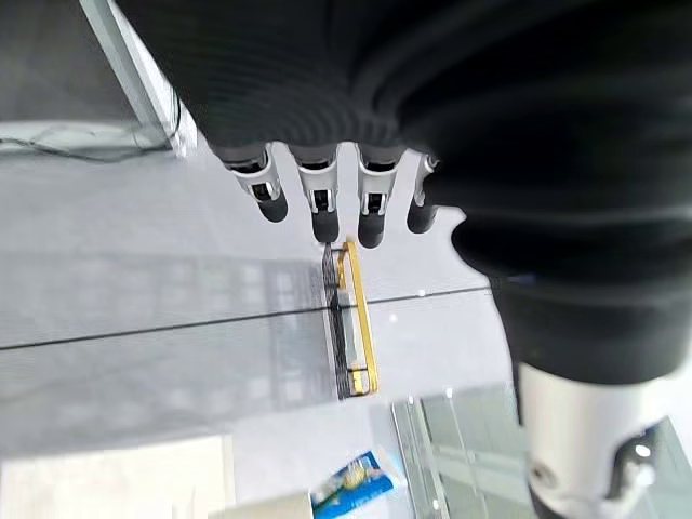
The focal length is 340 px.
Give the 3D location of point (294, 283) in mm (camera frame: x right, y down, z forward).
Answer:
(-123, 7, 701)

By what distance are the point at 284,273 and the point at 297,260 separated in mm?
40

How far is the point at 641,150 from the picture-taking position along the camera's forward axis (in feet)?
0.163

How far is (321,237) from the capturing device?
0.178 meters

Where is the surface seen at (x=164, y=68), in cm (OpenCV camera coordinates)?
(-3.8, -4.3, 6.9)

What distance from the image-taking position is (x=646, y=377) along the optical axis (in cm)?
7.8

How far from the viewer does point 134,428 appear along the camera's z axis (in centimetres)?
56.5

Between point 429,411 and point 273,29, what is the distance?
2.339 ft

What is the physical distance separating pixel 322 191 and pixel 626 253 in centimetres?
11.7

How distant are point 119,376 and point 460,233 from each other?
0.683 metres

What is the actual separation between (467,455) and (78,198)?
35.75 inches

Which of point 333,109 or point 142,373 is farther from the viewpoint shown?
point 142,373

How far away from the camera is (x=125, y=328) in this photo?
60.7 cm

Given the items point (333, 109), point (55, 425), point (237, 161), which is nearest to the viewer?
point (333, 109)

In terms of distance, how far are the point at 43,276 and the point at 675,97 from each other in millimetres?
812

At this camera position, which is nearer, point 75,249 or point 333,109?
point 333,109

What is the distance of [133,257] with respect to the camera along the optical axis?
2.118 feet

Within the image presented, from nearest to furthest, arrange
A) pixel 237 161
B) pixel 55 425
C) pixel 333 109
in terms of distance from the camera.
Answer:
pixel 333 109 → pixel 237 161 → pixel 55 425

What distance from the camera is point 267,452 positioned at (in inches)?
23.64

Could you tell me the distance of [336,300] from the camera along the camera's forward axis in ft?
1.952

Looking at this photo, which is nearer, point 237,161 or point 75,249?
point 237,161

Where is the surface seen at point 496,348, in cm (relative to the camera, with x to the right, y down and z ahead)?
(32.0, 15.2, 75.7)

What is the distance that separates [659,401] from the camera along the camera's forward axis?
87 mm
